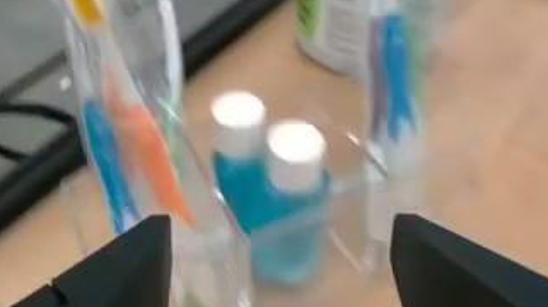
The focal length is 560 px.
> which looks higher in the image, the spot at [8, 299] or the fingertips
The fingertips are higher in the image.
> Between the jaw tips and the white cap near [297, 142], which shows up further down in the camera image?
In the camera image, the jaw tips appear further down.
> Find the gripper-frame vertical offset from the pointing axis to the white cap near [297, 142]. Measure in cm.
You'd move 2.2 centimeters down.
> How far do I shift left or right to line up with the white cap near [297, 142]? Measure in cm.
From here, 1.7 centimeters to the right.
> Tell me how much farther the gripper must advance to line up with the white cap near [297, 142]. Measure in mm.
About 110 millimeters along the axis.
